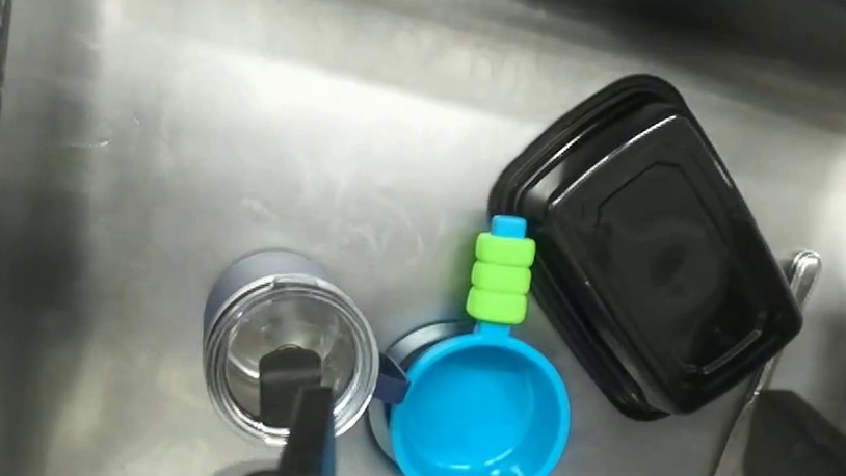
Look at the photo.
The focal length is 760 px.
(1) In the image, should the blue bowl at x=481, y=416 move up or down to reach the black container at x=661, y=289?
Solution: up
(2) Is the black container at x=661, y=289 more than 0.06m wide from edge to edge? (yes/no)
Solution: yes
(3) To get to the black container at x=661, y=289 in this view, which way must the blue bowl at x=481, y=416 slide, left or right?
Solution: right
